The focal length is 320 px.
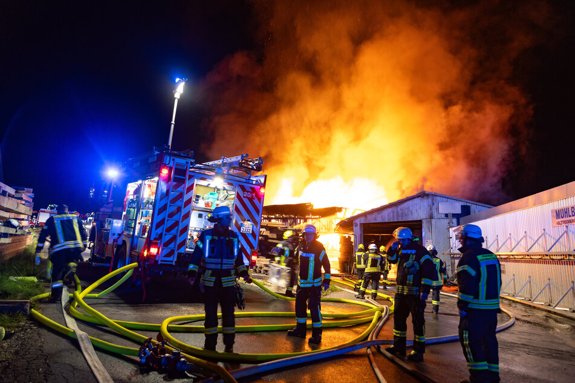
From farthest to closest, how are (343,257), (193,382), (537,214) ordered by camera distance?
(343,257), (537,214), (193,382)

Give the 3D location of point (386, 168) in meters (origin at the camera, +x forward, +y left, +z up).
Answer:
(29.97, -9.21, 2.12)

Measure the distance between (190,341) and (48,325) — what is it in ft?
6.29

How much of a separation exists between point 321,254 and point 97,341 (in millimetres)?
3227

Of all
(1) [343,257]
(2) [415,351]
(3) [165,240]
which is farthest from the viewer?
(1) [343,257]

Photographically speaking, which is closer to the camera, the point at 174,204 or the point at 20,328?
the point at 20,328

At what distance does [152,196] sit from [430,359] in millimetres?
6815

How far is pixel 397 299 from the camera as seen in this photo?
182 inches

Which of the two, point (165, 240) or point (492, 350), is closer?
point (492, 350)

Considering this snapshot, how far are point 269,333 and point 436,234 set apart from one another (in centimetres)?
1536

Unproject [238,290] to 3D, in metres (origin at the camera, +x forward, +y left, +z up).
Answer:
(4.41, 0.67, -1.36)

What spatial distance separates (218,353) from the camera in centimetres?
362

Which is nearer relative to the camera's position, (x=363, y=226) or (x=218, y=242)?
(x=218, y=242)

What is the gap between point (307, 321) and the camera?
5879 millimetres

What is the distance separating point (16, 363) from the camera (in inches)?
127

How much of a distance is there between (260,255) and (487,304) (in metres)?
15.2

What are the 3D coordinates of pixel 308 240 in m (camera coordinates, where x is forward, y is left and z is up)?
(5.36, -0.35, -0.81)

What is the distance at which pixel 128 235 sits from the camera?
8.00m

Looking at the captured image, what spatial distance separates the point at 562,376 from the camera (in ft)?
13.1

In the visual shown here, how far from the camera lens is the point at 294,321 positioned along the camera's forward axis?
243 inches

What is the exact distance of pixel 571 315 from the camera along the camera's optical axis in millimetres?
8398

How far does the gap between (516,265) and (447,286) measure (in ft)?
12.2

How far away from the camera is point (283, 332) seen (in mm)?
5277
